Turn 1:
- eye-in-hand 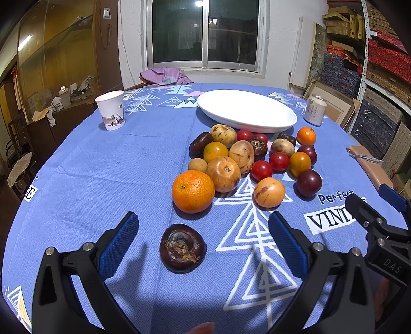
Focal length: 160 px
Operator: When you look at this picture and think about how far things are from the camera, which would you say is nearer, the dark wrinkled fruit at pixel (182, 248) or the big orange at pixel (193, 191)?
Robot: dark wrinkled fruit
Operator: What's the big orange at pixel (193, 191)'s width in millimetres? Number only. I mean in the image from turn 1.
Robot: 45
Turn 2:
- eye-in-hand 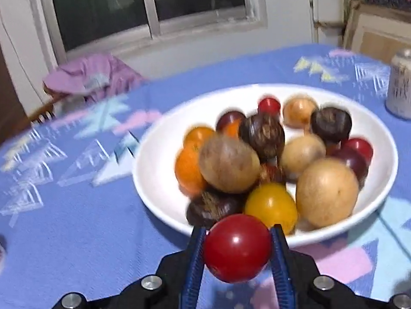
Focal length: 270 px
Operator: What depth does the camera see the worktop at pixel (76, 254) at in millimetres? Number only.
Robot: 201
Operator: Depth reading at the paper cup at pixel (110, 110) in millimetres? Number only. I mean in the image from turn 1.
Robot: 294
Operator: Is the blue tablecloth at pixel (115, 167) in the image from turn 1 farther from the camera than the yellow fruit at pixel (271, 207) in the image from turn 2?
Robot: Yes
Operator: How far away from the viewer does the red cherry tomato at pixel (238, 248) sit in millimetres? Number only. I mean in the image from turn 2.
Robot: 103
